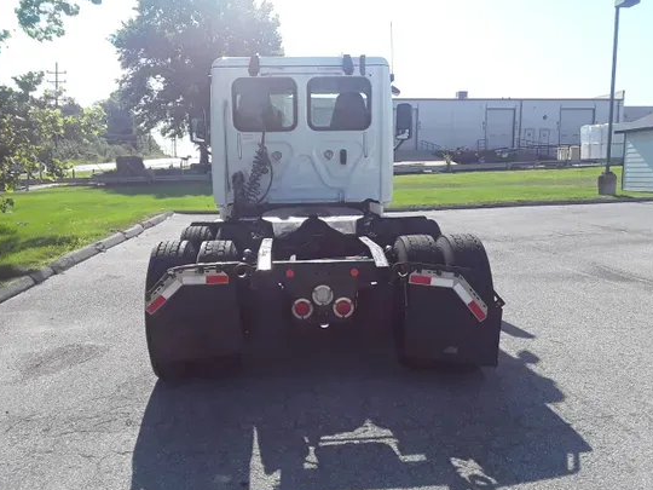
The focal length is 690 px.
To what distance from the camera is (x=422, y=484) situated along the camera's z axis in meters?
3.70

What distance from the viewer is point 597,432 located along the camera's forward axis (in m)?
4.36

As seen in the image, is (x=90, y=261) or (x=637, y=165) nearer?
(x=90, y=261)

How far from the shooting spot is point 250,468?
12.9 feet

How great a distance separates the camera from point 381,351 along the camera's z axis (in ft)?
20.7

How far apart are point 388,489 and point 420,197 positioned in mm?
21417

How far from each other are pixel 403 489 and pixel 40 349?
172 inches

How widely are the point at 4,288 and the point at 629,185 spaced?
25.6 meters

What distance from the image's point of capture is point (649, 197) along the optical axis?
24.2 m

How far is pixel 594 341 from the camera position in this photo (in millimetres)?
6526

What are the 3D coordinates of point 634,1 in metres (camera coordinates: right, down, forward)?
(10.37, -8.19, 23.74)

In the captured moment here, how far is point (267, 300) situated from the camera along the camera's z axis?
208 inches

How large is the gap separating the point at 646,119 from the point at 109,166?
50.4m

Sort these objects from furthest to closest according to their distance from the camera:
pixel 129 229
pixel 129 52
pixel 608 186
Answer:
pixel 129 52, pixel 608 186, pixel 129 229

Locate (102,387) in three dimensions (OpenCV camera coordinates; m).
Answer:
(-1.78, 1.13, 5.40)

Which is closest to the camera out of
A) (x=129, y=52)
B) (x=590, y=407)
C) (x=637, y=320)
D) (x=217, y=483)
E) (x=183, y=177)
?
(x=217, y=483)

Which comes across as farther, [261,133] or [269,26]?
[269,26]

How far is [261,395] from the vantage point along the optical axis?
5.18 m

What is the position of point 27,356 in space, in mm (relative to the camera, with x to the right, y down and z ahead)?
(-2802, 1041, 6367)

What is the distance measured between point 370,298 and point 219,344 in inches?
48.0

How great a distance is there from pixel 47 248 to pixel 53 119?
14.4 ft

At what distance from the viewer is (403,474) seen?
12.5ft

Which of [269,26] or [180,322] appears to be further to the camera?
[269,26]
